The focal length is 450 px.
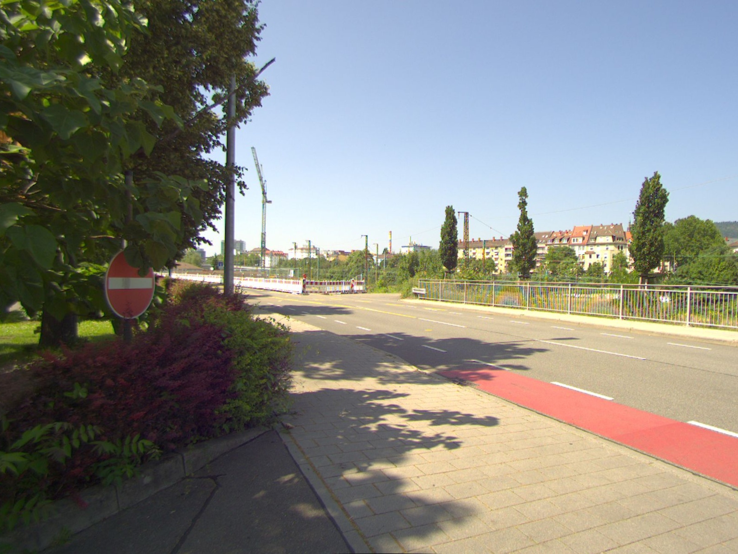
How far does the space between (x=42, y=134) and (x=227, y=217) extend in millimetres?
5404

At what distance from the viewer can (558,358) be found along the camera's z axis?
8.35 metres

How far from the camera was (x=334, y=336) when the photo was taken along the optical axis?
10.1m

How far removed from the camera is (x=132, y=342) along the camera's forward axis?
3.18m

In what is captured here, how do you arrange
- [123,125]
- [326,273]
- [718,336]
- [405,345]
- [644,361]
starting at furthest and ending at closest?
[326,273] → [718,336] → [405,345] → [644,361] → [123,125]

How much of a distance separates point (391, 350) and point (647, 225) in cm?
1438

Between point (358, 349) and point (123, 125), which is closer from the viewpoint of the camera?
point (123, 125)

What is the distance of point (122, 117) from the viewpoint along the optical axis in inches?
123

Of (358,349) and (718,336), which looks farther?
(718,336)

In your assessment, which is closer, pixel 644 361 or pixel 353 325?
pixel 644 361

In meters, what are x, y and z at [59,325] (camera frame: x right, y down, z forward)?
(-4.45, 0.68, 6.74)

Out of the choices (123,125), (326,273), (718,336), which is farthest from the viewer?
(326,273)

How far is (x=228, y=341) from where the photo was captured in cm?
374

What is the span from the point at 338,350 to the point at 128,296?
337 inches

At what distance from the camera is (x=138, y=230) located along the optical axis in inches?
152

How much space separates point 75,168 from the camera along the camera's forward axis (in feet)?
12.2

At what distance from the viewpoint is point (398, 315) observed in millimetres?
16683

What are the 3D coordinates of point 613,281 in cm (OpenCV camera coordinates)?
(1021, 20, 1853)

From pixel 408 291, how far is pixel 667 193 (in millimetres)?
17103

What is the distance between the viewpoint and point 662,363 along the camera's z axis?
8041 mm

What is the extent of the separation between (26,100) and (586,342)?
10.6 m

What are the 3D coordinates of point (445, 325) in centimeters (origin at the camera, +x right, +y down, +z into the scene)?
(231, 140, 1353)

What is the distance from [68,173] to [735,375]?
9.03 m
